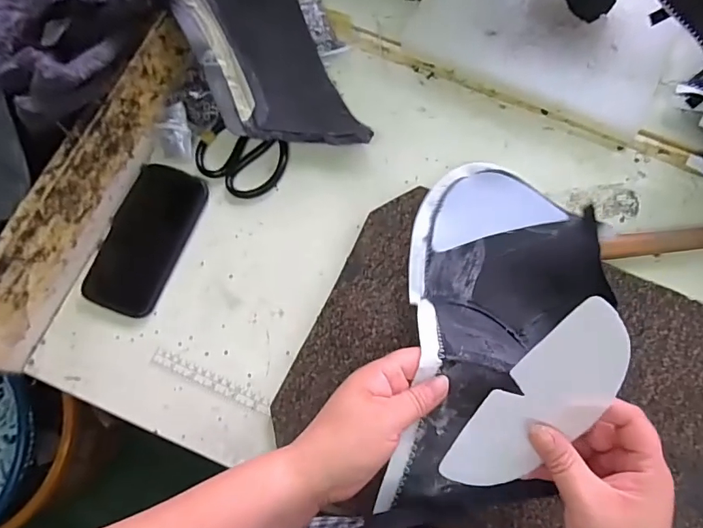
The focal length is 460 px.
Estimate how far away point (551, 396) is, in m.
0.28
